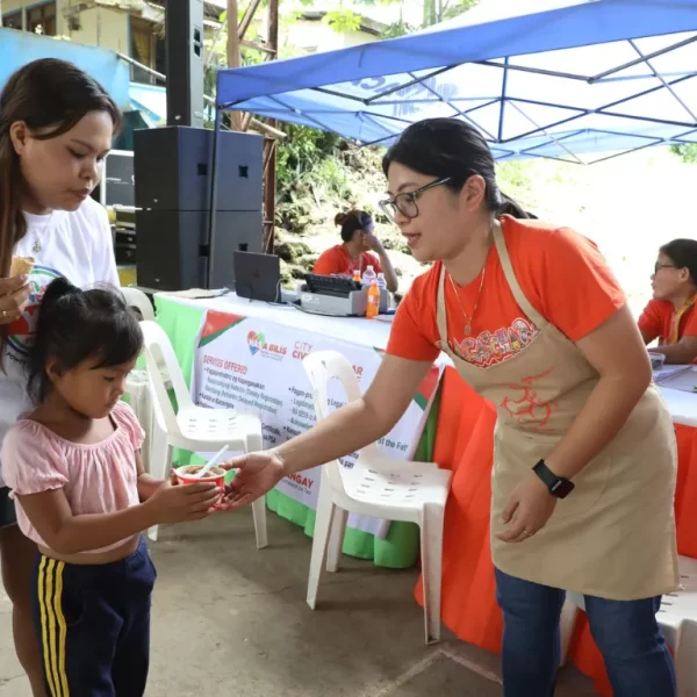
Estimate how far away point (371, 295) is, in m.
3.676
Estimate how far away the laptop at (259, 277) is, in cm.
400.8
